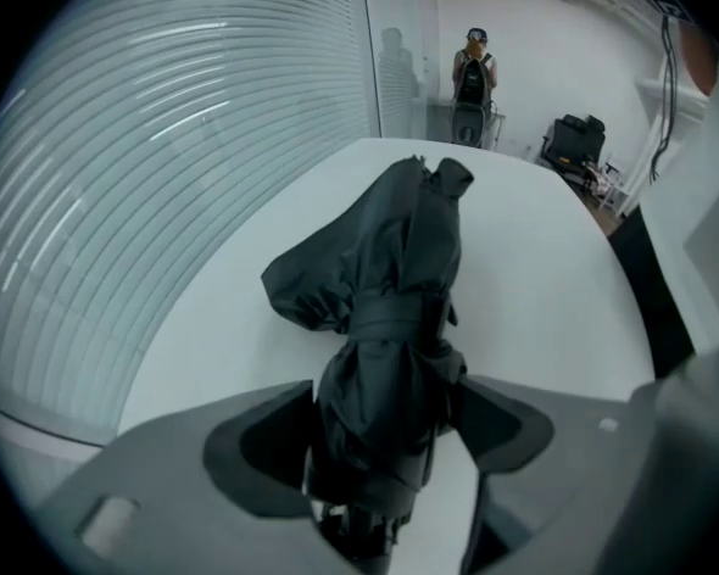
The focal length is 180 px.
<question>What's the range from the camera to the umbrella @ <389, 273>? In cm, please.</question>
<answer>It's 10.1 centimetres away.</answer>
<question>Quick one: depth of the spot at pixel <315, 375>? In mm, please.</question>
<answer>163 millimetres from the camera.</answer>
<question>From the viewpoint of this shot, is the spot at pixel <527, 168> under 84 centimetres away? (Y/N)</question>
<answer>Y</answer>
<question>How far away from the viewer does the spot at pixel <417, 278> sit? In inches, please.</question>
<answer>I'd estimate 3.8 inches.</answer>
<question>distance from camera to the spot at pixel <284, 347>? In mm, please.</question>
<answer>About 184 millimetres.</answer>
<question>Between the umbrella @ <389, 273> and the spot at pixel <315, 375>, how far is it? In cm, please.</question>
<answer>~12.6 centimetres</answer>
